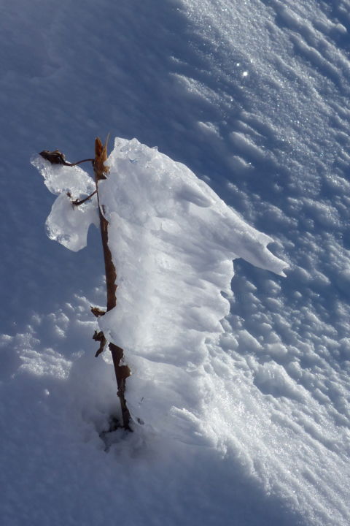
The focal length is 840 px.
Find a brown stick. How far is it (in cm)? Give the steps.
Pixel: (111, 284)
Edge pixels: (98, 137), (126, 429)
Size in the image = sqrt((126 - 98)**2 + (429 - 137)**2) = 293 px
Actual size ~ 20.3 cm
Depth = focal length * actual size / size in the image = 840 * 20.3 / 293 = 58.2 cm
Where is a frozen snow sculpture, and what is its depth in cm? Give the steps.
Pixel: (160, 272)
Edge pixels: (130, 140), (197, 438)
Size in the image = sqrt((197 - 130)**2 + (438 - 140)**2) = 305 px
Actual size ~ 20.7 cm
Depth = focal length * actual size / size in the image = 840 * 20.7 / 305 = 57.0 cm
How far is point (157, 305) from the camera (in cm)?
57.4
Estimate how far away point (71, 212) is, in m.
0.583
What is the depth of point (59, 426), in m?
0.598
